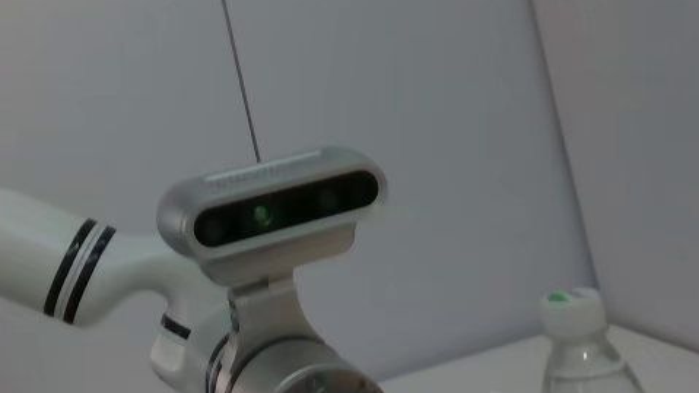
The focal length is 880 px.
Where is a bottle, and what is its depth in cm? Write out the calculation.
Position in the image: (591, 387)
Edge pixels: (543, 391), (622, 358)
Apparent size = sqrt((622 - 543)^2 + (391 - 358)^2) = 86 px
Physical size ≈ 4.5 cm
Depth = focal length * physical size / apparent size = 880 * 4.5 / 86 = 46.0 cm
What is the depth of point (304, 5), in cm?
93.1
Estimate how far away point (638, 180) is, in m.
0.864
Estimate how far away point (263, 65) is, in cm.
92.3
